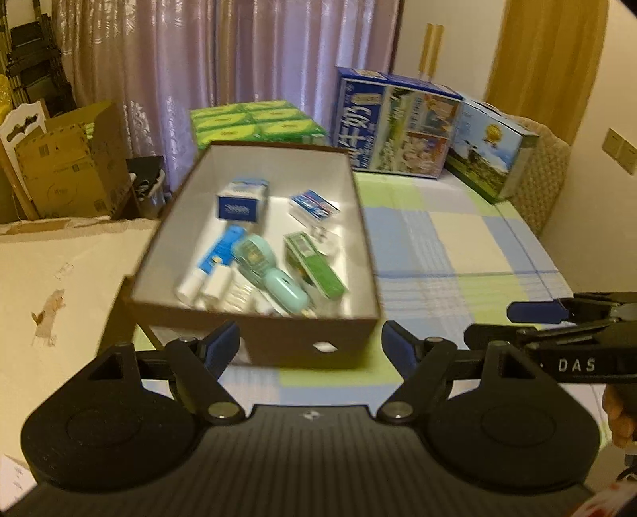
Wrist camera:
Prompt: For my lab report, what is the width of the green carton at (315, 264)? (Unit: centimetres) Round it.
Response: roughly 4 centimetres

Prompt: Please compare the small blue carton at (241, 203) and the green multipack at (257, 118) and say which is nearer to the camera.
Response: Looks like the small blue carton.

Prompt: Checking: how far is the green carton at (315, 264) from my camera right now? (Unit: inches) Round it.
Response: It's 15 inches away.

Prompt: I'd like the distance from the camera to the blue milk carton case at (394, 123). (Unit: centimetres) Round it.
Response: Maybe 57 centimetres.

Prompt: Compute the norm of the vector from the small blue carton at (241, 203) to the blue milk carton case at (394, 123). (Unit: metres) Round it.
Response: Estimated: 0.38 metres.

